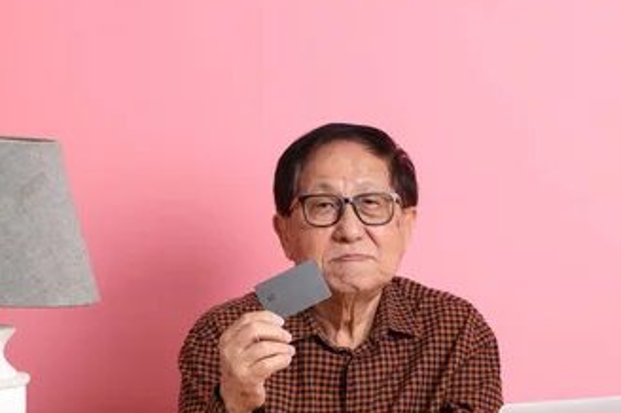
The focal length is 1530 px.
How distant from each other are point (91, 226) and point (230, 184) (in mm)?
271

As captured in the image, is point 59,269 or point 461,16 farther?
point 461,16

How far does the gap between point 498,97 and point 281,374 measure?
78 centimetres

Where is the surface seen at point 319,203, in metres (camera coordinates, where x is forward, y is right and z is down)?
(2.46, 0.01, 0.00)

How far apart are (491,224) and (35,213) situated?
1.21 metres

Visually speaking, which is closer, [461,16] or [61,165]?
[61,165]

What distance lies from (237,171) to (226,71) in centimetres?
19

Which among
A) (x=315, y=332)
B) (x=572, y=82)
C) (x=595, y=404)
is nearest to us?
(x=595, y=404)

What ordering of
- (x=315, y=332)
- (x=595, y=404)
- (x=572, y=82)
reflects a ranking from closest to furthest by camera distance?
1. (x=595, y=404)
2. (x=315, y=332)
3. (x=572, y=82)

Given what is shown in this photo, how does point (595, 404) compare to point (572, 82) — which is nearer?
point (595, 404)

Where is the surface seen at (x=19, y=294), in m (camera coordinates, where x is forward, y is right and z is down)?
(1.90, -0.36, 0.11)

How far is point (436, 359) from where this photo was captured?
2477mm

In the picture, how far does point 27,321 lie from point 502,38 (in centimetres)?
105

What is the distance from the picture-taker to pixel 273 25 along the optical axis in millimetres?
2880

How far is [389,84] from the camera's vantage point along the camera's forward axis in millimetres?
2907

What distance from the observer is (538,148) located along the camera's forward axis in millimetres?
2930

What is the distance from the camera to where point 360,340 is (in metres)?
2.53

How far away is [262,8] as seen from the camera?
9.44ft

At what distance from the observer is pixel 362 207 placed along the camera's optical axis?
246cm

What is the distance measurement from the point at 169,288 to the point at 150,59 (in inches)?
17.0

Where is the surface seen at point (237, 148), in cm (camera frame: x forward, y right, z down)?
(289, -14, -11)

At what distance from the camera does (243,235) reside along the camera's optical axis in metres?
2.92

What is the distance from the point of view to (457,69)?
292cm
